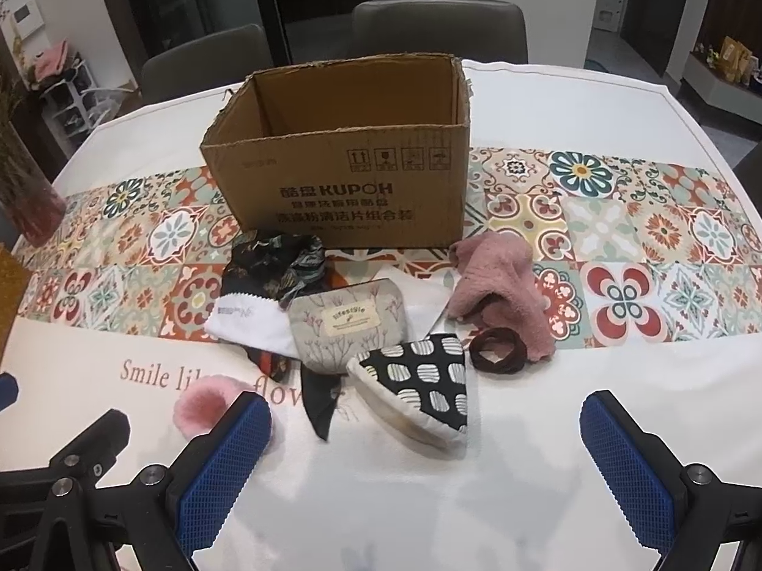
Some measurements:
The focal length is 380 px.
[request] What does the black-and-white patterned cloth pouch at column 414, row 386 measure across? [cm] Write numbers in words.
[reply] eight centimetres
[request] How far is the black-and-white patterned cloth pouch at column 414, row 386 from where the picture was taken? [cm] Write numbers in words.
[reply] twenty-six centimetres
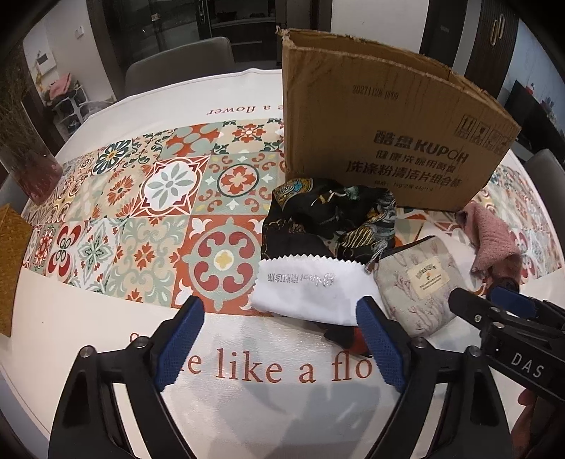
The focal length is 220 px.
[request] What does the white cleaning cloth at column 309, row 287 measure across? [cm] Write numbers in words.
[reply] five centimetres
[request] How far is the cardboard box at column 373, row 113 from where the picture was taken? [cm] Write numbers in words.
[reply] twelve centimetres
